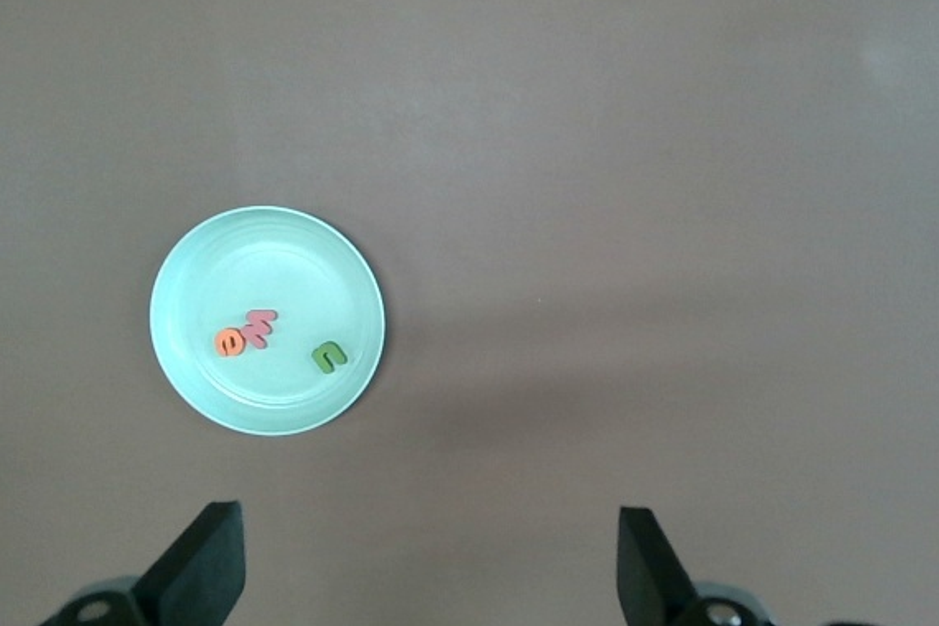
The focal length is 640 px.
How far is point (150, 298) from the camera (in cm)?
56.1
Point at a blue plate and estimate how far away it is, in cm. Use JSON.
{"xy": [264, 374], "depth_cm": 56.3}
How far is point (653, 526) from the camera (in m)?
0.135
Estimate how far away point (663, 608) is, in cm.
11.3
